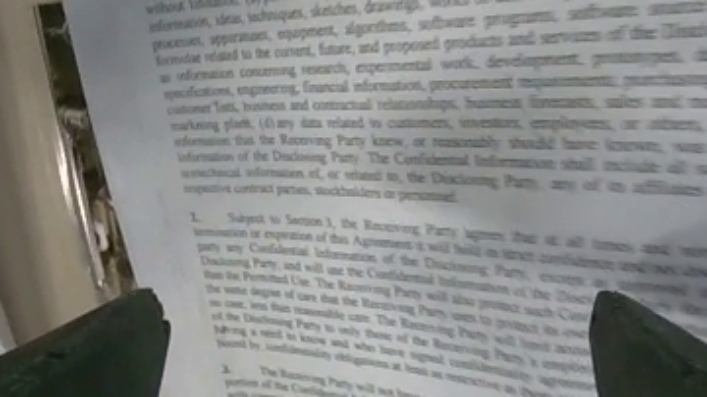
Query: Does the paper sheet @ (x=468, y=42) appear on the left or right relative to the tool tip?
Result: right
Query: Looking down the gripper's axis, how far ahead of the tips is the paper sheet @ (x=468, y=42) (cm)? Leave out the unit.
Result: 4.9
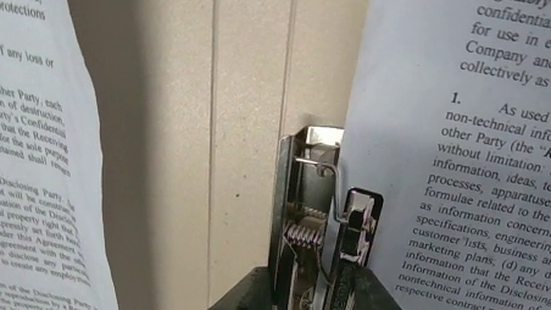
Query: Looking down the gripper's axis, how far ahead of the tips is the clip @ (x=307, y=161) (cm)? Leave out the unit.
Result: 1.6
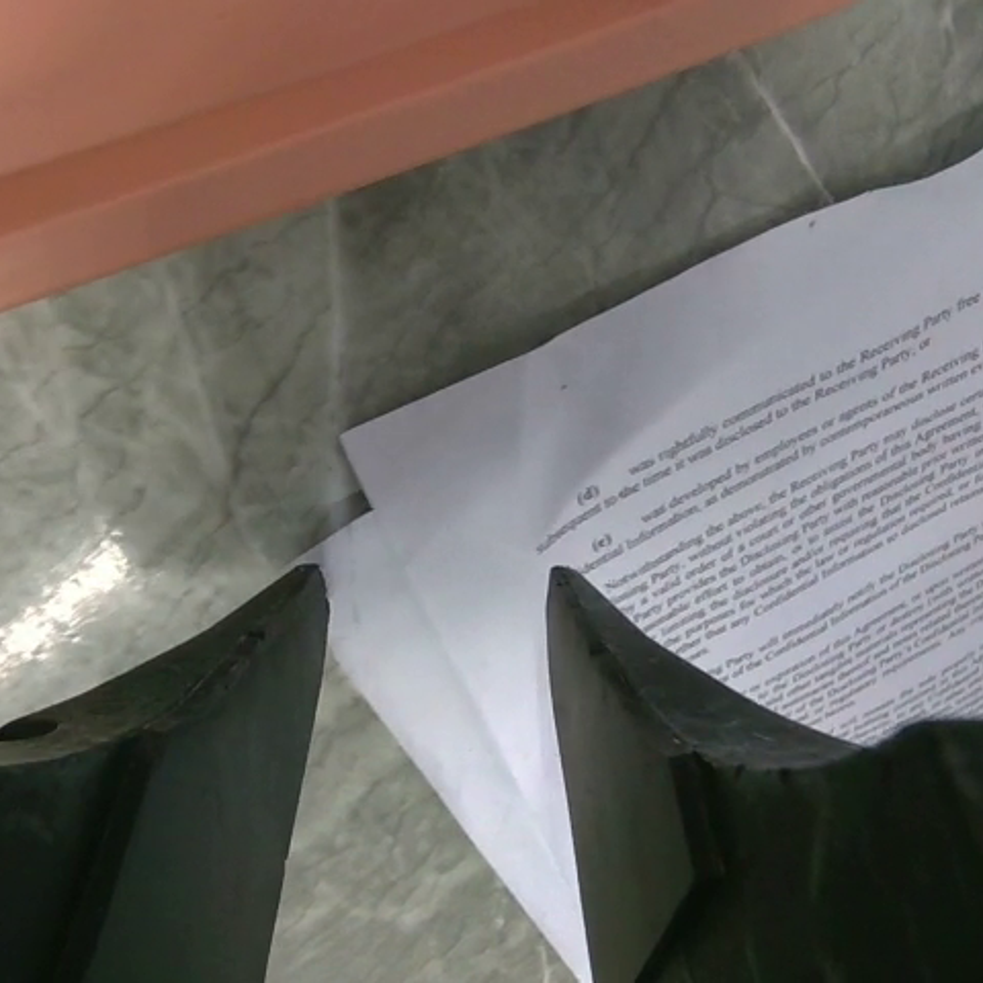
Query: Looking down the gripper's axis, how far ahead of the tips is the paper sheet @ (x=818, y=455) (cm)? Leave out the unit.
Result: 3.9
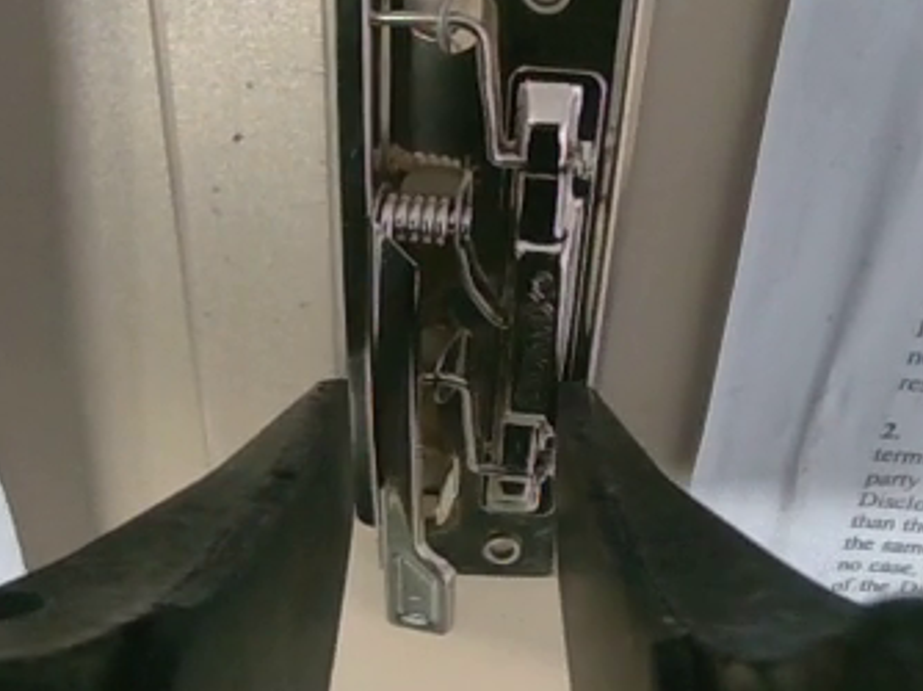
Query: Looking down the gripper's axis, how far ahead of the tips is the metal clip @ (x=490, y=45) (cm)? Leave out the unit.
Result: 1.5
